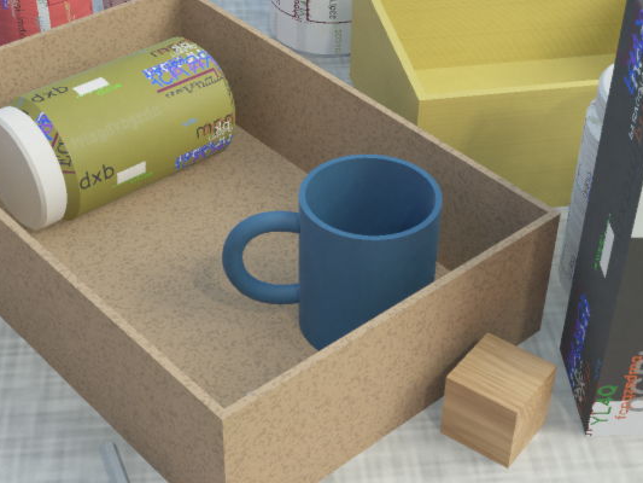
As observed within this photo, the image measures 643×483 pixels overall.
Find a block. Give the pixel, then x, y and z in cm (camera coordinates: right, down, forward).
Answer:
(497,399), at (7.7, 6.9, 51.9)

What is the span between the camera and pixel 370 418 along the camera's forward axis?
20.96 inches

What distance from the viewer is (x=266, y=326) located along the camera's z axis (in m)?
0.602

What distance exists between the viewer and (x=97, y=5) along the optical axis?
0.867 m

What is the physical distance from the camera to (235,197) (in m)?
0.686

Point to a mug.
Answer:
(345, 261)

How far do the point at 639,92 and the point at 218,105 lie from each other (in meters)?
0.278

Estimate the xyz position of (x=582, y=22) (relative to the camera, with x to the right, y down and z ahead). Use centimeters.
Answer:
(17.5, -14.7, 80.1)

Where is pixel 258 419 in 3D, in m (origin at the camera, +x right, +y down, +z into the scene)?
(-0.025, 0.070, 0.472)

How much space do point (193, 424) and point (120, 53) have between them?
0.315 metres

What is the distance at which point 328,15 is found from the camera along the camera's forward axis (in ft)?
2.589

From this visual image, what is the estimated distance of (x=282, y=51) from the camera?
673 millimetres

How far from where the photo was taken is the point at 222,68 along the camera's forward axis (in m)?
0.729

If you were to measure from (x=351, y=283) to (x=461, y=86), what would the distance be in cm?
27.5

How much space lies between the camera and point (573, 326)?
1.860ft
